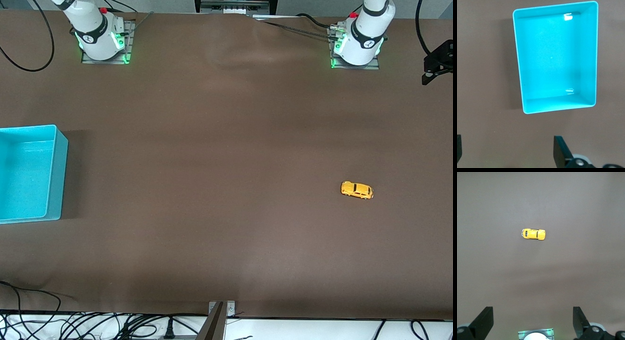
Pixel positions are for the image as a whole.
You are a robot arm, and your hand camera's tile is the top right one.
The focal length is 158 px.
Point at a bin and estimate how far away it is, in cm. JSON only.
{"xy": [587, 56], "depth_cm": 51.6}
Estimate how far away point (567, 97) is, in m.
0.585
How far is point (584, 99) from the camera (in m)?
0.554
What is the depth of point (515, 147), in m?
0.665
